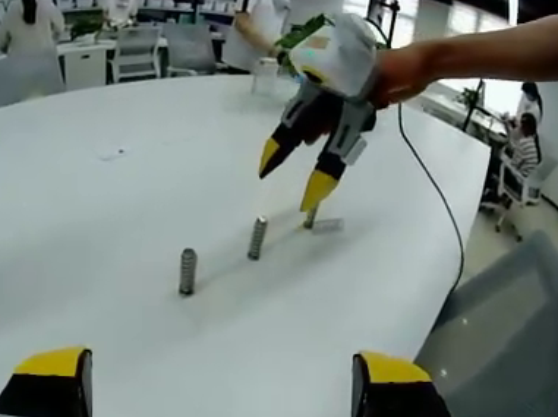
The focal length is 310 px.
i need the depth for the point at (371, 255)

Approximately 429 mm.

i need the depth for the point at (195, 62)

Approximately 2140 mm.

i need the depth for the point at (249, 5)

Approximately 1399 mm.

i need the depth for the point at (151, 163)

Approximately 519 mm.

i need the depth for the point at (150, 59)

Approximately 2677 mm.

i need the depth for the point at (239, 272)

Approximately 348 mm.

